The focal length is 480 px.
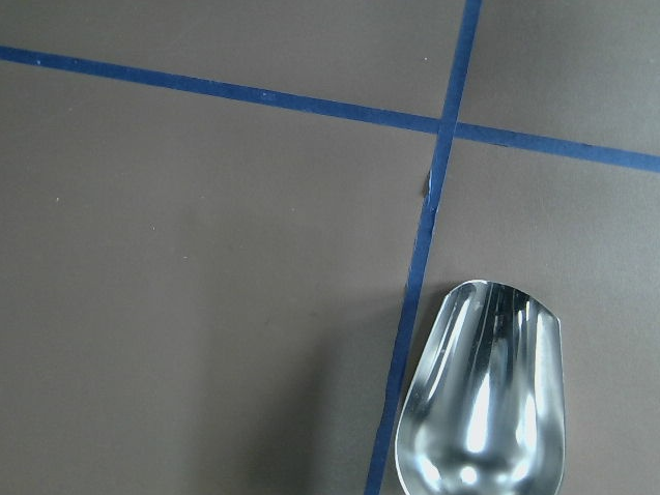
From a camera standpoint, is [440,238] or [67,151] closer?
[440,238]

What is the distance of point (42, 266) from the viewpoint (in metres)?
0.343

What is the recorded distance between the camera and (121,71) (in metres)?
0.330

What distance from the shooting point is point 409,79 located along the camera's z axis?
31.1 cm

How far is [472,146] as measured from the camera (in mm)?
309

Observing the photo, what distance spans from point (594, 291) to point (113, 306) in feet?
1.062

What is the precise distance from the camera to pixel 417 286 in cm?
31.6

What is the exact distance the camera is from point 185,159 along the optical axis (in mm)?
329

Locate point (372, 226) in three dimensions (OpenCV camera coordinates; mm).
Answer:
(28, -14, 317)

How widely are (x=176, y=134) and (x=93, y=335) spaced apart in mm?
154

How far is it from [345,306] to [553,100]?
0.187m

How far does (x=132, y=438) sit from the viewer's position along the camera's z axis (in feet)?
1.121

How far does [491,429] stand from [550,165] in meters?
0.169

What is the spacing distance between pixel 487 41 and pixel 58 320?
1.146 ft

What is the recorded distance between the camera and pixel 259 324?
0.329 meters

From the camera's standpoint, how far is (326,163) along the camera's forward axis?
319mm

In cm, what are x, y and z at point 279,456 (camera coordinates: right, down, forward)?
(-3.5, 14.4, 33.1)

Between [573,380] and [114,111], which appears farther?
[114,111]

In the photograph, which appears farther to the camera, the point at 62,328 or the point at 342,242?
the point at 62,328

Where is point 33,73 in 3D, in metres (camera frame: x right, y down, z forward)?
(-0.209, -0.123, 0.338)

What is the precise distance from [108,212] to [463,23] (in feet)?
0.887
